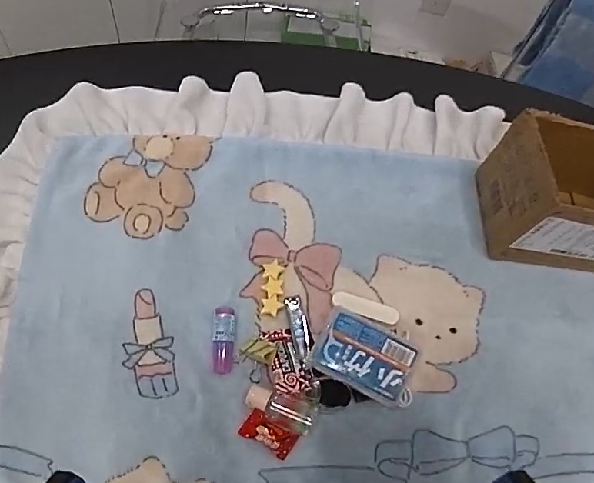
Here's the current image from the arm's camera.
* **point (445, 148) farther than point (386, 275) by:** 6.7 cm
* **foreground pick, point (105, 58) vs point (494, 234):** Point (494, 234)
* **point (568, 274) distance to camera:** 43.6 cm
* **range to point (452, 131):** 48.4 cm
* **point (258, 91) range from camera:** 46.2 cm
* **spatial distance point (445, 148) to point (452, 131):** 2.5 cm
* **d(point (105, 58), point (568, 274)):** 57.1 cm
